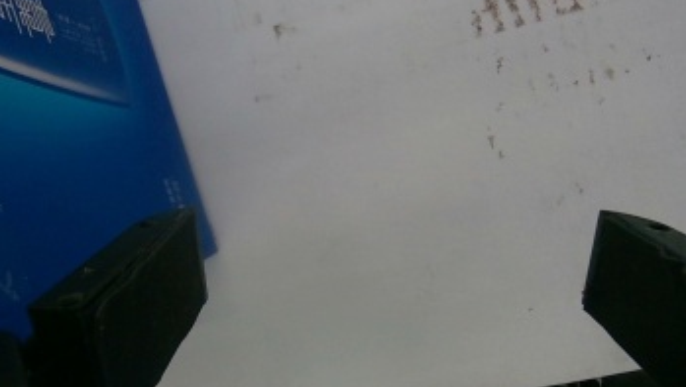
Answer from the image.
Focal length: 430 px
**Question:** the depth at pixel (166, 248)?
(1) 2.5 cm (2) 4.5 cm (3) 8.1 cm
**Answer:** (3)

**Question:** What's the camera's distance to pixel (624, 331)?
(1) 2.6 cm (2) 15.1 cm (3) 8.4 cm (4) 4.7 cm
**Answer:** (3)

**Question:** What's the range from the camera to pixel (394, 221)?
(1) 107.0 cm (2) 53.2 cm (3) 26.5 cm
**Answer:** (3)

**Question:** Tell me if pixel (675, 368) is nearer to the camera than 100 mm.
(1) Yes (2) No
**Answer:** (1)

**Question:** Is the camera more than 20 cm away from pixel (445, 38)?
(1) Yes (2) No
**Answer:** (1)

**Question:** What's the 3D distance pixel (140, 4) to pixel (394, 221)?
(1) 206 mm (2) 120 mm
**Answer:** (1)

